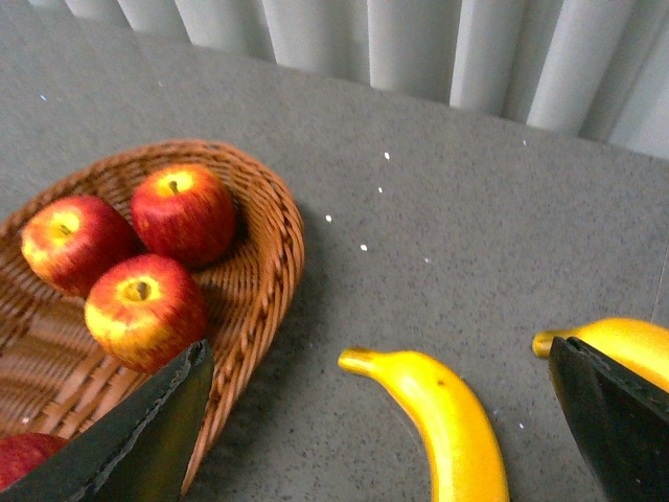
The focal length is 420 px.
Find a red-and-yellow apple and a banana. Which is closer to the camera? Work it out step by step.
Red-and-yellow apple: pixel (144, 311), depth ≈ 24.8 cm
Banana: pixel (446, 413), depth ≈ 22.3 cm
Depths: 22.3 < 24.8
Closer to the camera: banana
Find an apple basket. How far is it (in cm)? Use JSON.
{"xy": [59, 381], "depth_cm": 28.7}
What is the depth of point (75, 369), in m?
0.290
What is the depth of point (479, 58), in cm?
39.9
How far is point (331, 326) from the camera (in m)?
0.303
